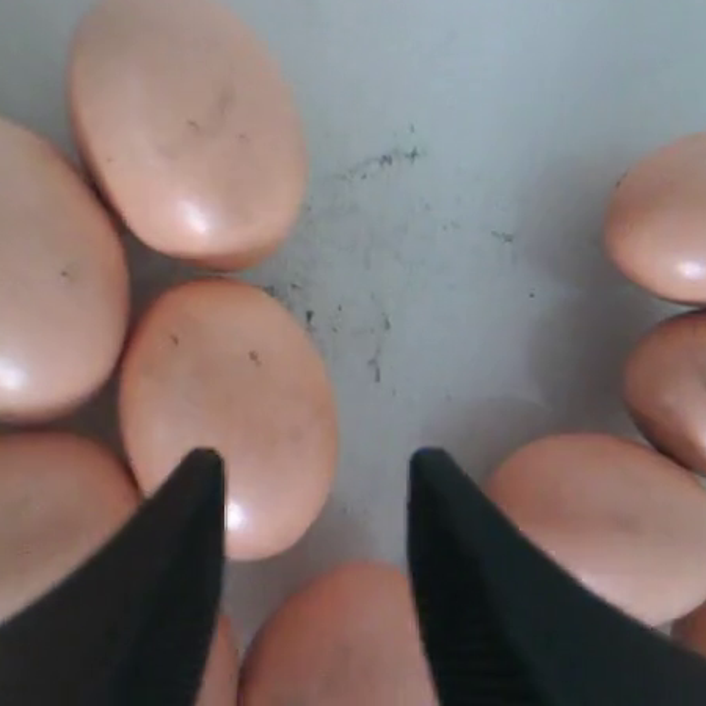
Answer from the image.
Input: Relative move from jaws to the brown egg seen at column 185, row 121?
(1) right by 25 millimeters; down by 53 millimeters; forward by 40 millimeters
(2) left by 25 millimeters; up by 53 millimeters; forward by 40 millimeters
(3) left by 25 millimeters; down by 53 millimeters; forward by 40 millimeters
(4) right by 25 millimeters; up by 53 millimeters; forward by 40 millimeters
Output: 2
